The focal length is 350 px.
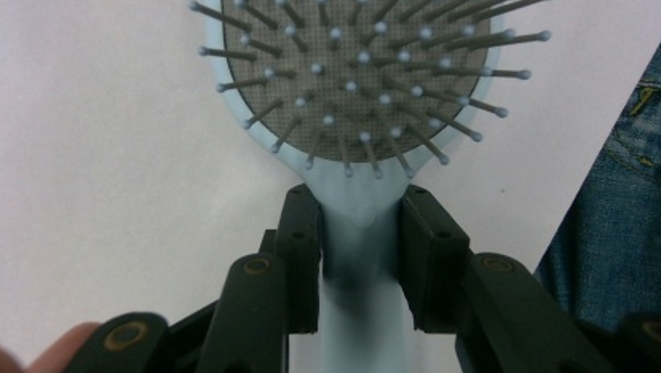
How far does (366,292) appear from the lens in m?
0.09

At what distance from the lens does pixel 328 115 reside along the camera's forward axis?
8.0 cm

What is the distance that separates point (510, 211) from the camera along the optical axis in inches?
4.36

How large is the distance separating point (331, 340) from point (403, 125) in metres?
0.06

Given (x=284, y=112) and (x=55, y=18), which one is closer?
(x=284, y=112)

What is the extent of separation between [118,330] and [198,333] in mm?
13

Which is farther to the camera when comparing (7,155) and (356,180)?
(7,155)

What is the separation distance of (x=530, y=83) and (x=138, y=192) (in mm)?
127

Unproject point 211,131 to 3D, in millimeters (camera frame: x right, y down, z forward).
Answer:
(-37, -17, 108)

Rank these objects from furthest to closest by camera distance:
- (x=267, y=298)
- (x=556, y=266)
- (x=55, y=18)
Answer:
(x=556, y=266)
(x=55, y=18)
(x=267, y=298)

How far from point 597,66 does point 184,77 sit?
0.401 ft

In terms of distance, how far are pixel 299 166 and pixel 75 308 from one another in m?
0.10

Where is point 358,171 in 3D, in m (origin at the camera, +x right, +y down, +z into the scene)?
(0.007, -0.004, 0.084)

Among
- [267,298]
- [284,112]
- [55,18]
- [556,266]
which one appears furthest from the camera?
[556,266]

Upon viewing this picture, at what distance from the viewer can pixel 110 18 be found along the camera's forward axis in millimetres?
101

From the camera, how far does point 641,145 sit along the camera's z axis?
5.93 inches

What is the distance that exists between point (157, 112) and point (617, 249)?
0.20 m

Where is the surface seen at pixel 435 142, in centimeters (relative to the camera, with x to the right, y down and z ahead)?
(2.5, -1.0, 8.2)

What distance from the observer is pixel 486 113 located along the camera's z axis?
0.344 feet

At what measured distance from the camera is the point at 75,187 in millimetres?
112

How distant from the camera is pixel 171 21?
101 mm

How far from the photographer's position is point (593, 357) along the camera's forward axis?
48 millimetres

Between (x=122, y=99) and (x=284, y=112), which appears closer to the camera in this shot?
(x=284, y=112)
